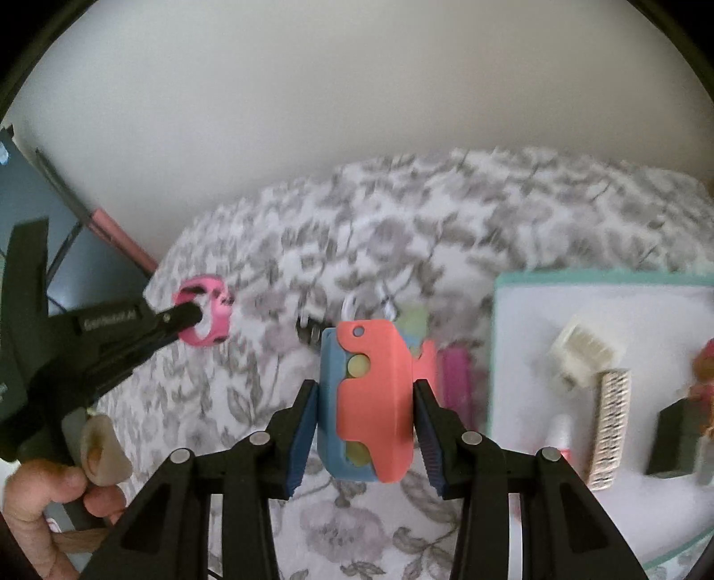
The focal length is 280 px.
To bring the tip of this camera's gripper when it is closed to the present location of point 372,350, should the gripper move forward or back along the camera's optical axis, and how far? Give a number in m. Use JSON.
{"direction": "back", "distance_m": 0.020}

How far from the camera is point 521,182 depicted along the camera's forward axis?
0.264 metres

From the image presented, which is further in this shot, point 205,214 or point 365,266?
point 205,214

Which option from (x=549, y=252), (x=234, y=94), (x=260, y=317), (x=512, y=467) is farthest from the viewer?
(x=234, y=94)

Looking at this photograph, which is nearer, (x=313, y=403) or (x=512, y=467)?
(x=512, y=467)

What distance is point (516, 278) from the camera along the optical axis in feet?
0.604

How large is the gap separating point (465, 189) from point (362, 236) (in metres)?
0.140

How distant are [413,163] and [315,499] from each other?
0.433 m

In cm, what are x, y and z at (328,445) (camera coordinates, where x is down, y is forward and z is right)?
(5.2, 10.0, -1.3)

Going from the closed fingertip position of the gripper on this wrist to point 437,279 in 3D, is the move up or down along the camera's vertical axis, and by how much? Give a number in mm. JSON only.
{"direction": "up", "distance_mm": 69}

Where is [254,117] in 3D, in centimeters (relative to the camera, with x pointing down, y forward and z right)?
(-38.9, 40.9, -21.3)

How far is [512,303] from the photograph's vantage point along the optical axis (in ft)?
0.655

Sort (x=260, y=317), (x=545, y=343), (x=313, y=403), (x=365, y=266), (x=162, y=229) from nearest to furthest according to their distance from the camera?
(x=313, y=403)
(x=545, y=343)
(x=365, y=266)
(x=260, y=317)
(x=162, y=229)

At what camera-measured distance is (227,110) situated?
1.309 ft

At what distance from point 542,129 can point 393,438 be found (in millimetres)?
454

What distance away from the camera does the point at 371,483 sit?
0.179 meters

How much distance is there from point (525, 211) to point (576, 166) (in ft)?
0.460

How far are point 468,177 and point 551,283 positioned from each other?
196mm

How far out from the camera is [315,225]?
0.373 m

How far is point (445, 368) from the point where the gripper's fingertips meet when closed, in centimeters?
9.1

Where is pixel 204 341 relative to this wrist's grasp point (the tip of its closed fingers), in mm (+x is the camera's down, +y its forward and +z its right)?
(-19, 30, -105)

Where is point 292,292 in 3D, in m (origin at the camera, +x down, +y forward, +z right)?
(-0.026, 0.316, -0.081)

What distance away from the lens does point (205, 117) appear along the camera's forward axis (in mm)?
417

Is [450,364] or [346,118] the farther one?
[346,118]

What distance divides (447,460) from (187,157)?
2.662 ft

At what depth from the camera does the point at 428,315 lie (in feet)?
0.762

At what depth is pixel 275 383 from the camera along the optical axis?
0.261 meters
